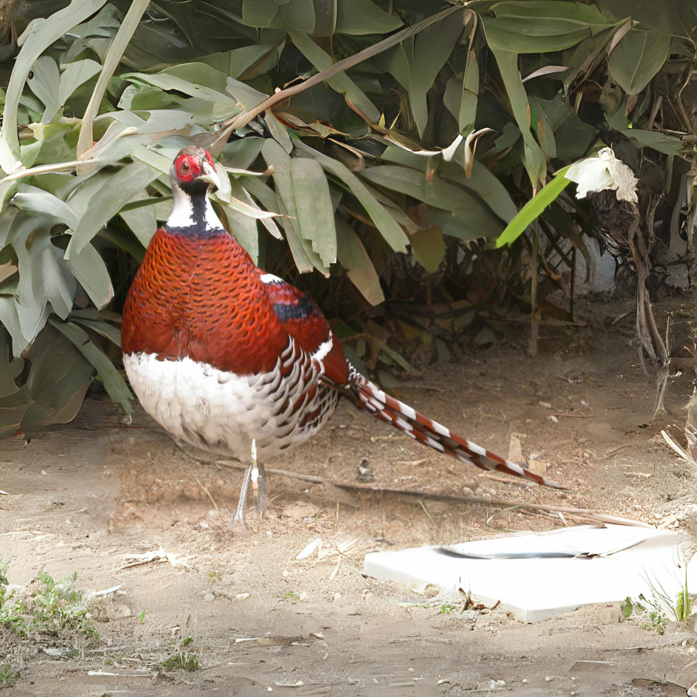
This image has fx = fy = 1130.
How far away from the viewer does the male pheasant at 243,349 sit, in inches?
50.7 in, roughly.
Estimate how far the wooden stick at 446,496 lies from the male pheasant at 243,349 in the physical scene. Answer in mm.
~360 mm
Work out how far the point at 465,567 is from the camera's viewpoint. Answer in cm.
It's 124.9 cm away.
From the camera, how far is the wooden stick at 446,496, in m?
Estimated at 1.466 m.
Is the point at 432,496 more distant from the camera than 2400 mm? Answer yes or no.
No
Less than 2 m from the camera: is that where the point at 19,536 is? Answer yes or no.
Yes
